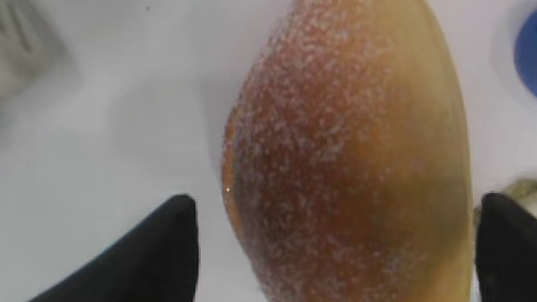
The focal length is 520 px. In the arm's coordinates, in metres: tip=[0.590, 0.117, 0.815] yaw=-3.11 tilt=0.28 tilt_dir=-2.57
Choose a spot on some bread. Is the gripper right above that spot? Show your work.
Bread: pixel (350, 164)
Spot straight below the gripper: (339, 231)
Error right in the image: about 0.000 m
Error up in the image: about 0.021 m
Image right, in the arm's axes = (cos(yaw), sin(yaw)) = (cos(-3.11), sin(-3.11)) = (-1.000, -0.032)
Image up, in the arm's axes = (-sin(yaw), cos(yaw)) = (0.032, -1.000)
Move = error right * image right + error up * image up = 0.000 * (-1.000, -0.032) + 0.021 * (0.032, -1.000) = (0.001, -0.021) m
New position = tip + move = (0.590, 0.117) + (0.001, -0.021) = (0.591, 0.096) m
Distance to move = sqrt(0.001^2 + (-0.021)^2) = 0.021 m
Lined up (within 0.02 m)? 0.021 >= 0.02, so no
